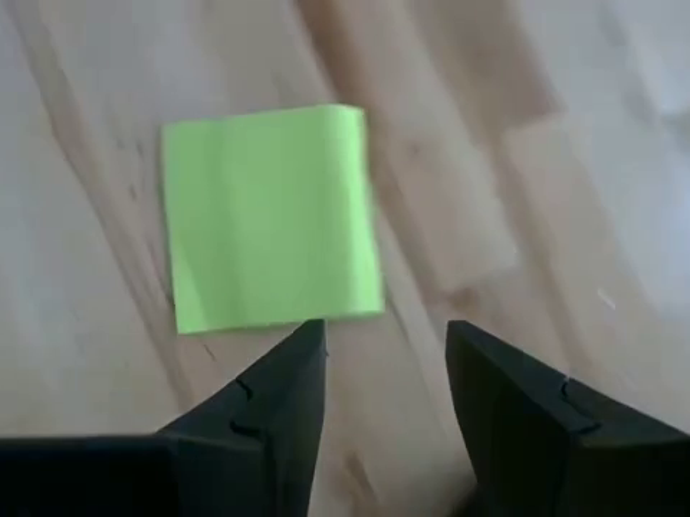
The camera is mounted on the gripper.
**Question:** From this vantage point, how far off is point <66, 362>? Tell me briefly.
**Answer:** Somewhere near 158 millimetres.

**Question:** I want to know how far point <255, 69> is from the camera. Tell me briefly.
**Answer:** Roughly 179 millimetres from the viewpoint.

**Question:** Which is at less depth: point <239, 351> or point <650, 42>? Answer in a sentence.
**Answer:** Point <239, 351> sits closer.

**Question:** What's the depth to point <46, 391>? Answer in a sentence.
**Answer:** It's roughly 157 millimetres from the lens.

